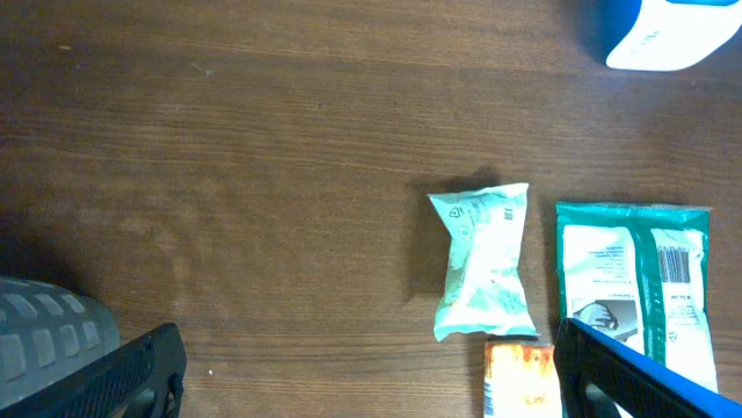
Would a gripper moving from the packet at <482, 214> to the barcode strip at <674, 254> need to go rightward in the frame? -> yes
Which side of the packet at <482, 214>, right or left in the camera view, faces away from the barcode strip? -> left
